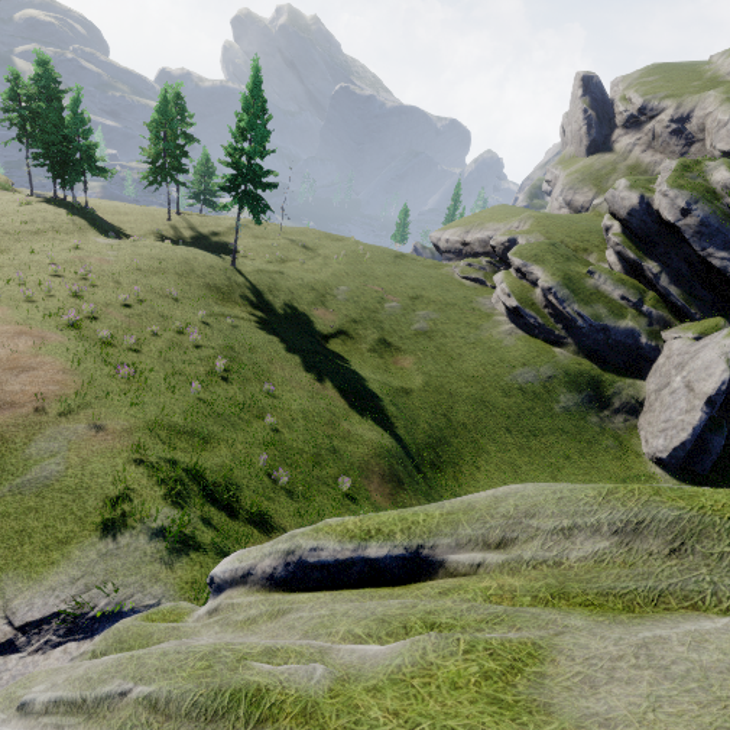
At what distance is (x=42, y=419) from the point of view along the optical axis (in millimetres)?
14551

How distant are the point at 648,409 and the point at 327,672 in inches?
1409

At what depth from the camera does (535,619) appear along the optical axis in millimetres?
3074

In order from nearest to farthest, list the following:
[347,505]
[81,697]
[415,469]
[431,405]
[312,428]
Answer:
[81,697]
[347,505]
[312,428]
[415,469]
[431,405]

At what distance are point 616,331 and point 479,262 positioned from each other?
18910 mm

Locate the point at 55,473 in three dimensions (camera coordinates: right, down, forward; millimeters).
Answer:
(-8603, 2980, 12985)

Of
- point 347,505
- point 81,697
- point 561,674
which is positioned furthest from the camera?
point 347,505

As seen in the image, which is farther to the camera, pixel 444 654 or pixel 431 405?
pixel 431 405

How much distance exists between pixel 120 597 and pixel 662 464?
101 feet

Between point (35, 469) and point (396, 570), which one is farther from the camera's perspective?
point (35, 469)

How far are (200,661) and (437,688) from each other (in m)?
1.81

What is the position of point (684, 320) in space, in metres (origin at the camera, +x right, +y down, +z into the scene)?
(24.63, -3.54, 35.68)

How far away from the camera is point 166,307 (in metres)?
28.2

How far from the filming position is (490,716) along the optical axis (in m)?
2.28

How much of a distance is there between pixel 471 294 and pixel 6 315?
36.8 meters

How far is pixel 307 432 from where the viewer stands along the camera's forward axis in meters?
22.3

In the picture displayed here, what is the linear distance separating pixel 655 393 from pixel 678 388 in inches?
95.7

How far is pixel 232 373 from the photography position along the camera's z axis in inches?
960

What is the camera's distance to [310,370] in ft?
93.8

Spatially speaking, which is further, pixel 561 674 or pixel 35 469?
pixel 35 469

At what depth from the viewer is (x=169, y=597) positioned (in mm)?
10085

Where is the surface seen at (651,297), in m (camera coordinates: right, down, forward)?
(22.54, -5.43, 36.35)

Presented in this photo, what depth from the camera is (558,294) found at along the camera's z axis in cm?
3736
